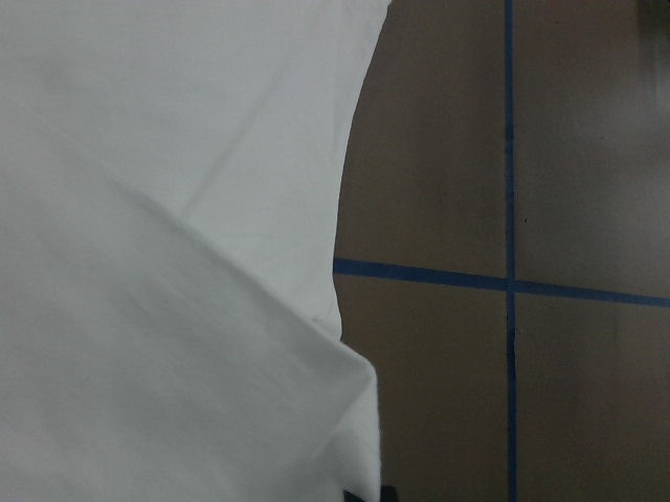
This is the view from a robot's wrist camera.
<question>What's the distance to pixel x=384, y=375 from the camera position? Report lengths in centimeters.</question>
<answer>31.6 centimeters</answer>
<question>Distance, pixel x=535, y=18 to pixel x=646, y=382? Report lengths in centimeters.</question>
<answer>38.9 centimeters</answer>
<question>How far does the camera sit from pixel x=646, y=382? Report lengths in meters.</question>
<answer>0.513 meters</answer>
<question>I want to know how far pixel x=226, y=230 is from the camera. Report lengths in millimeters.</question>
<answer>258 millimeters</answer>
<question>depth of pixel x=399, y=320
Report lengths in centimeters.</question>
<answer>32.8 centimeters</answer>
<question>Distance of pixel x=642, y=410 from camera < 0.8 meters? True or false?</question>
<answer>true</answer>
